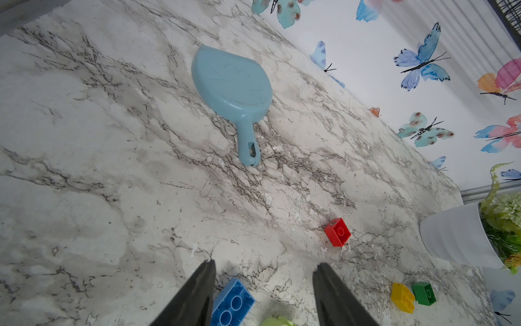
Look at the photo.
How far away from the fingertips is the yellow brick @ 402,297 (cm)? 37.6cm.
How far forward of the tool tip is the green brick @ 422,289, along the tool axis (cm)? 15.3cm.
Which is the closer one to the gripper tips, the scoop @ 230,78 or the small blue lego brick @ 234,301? The small blue lego brick.
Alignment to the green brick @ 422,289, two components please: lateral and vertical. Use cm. 31.0cm right; 27.1cm down.
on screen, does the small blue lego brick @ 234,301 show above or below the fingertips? Below.
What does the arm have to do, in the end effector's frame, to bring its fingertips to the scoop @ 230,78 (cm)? 5.2cm left; 7.3cm up; 26.5cm forward.
